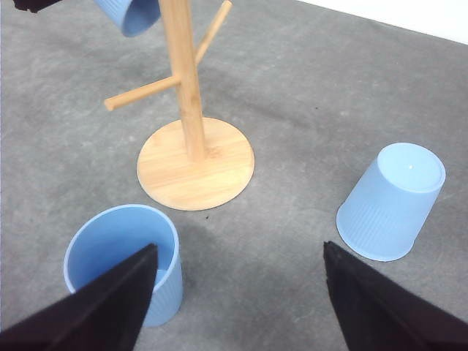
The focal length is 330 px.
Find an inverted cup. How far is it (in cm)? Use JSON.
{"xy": [391, 201], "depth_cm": 29.3}
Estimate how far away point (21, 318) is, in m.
0.324
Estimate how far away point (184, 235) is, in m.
0.375
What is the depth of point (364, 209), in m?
0.323
